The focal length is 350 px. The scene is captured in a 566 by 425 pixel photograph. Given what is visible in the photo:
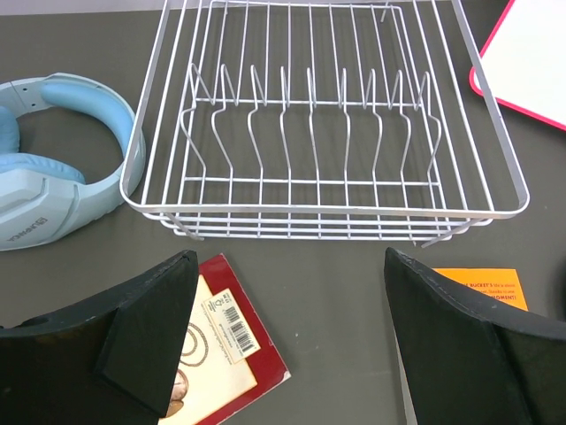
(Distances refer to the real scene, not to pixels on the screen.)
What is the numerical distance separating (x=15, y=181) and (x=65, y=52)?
0.278 meters

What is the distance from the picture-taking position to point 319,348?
314mm

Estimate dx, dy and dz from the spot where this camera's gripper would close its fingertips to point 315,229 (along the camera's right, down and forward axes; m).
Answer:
(0.028, -0.002, 0.210)

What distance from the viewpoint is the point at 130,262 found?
0.338 meters

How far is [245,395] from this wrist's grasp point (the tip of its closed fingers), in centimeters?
18.4

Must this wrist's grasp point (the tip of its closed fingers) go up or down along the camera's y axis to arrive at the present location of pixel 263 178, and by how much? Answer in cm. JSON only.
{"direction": "up", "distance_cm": 5.8}

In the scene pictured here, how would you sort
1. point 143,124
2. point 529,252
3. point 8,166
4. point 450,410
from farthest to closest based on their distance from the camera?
point 143,124 > point 529,252 > point 8,166 > point 450,410

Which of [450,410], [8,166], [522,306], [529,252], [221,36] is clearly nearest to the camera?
[450,410]

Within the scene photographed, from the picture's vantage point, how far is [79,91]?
379 mm

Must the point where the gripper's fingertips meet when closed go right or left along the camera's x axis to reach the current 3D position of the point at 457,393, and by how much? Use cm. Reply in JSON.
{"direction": "right", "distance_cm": 4.0}

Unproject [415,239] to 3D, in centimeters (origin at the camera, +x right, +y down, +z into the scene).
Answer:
(13.4, 2.8, 36.0)

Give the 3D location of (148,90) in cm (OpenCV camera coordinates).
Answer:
(-11.8, -10.4, 29.2)

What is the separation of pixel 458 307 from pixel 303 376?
0.827 feet

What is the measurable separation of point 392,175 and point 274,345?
0.228 meters

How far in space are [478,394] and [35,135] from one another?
18.72 inches

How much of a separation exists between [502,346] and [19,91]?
476 millimetres

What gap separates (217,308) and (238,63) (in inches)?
12.74

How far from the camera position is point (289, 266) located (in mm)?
346

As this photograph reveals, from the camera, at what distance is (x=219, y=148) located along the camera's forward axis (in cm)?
40.0

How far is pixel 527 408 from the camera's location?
0.062 meters

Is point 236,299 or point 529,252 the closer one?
point 236,299

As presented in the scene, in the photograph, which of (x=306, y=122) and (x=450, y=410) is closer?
(x=450, y=410)

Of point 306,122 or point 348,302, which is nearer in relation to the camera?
point 348,302

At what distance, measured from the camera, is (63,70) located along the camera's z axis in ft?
1.451

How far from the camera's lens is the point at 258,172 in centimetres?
38.9

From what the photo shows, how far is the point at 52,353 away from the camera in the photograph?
0.060 meters

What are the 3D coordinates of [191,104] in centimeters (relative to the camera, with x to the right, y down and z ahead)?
(-11.9, -13.5, 42.7)
